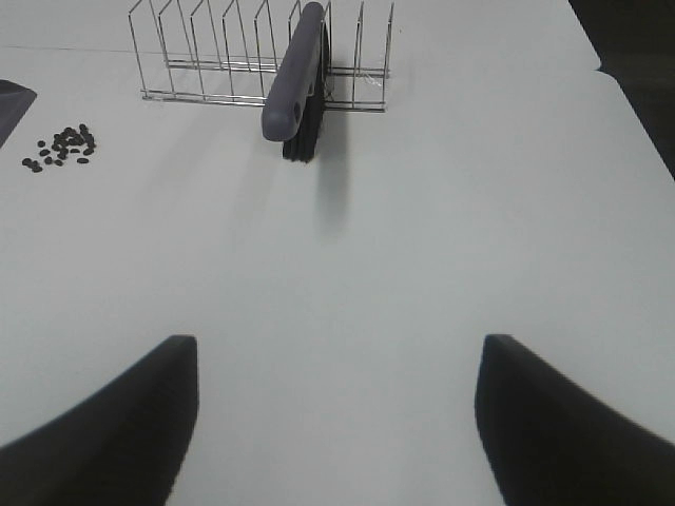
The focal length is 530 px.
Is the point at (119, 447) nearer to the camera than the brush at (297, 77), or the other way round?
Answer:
point at (119, 447)
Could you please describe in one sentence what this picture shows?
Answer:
A white tabletop seen from above two blurry gripper fingers, with a wire rack and a few other items towards the far side.
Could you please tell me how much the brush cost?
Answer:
Sorry, the photo can't show that.
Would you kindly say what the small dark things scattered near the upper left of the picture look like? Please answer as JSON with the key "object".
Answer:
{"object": "black beans"}
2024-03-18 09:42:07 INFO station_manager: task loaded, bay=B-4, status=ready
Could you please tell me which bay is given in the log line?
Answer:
The bay given is B-4.
